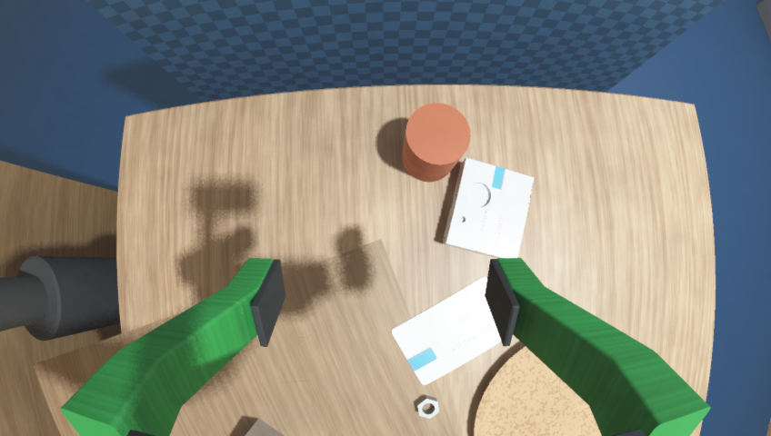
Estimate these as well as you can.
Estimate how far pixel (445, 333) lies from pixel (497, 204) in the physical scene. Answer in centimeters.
11 cm
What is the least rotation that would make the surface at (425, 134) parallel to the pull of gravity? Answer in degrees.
90°
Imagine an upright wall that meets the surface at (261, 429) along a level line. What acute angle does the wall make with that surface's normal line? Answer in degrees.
90°
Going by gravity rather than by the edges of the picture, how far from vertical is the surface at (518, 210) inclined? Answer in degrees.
90°
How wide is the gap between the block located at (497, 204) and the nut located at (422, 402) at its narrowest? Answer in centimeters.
12 cm
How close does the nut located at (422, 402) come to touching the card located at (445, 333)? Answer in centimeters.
1 cm
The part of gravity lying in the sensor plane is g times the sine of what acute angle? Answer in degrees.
5°
